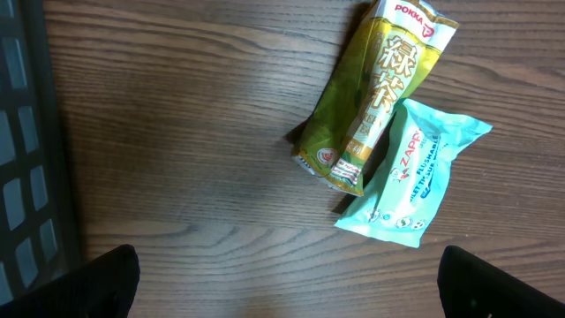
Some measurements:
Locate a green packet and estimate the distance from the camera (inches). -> <375, 97>, 7 in
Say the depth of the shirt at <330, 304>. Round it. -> I don't see any shirt in this image.
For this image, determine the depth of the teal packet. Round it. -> 9 in
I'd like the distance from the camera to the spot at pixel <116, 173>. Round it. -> 9 in
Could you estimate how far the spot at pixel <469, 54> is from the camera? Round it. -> 9 in
